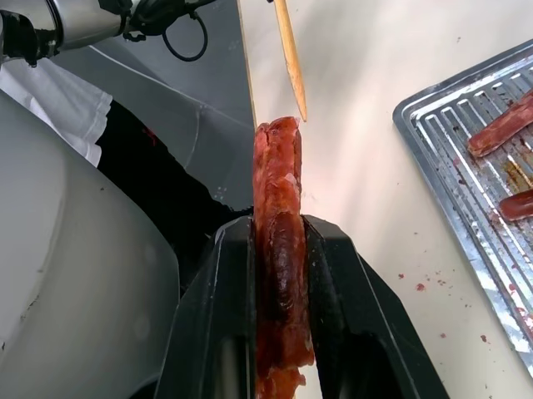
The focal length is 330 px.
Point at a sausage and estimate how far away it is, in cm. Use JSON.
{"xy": [517, 116], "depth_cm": 21.3}
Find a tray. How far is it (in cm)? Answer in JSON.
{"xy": [437, 120], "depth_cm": 25.2}
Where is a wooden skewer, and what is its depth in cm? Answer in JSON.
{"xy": [281, 12], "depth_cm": 17.0}
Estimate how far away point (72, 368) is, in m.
0.191
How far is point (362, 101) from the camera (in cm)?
31.0
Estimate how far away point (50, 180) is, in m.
0.205
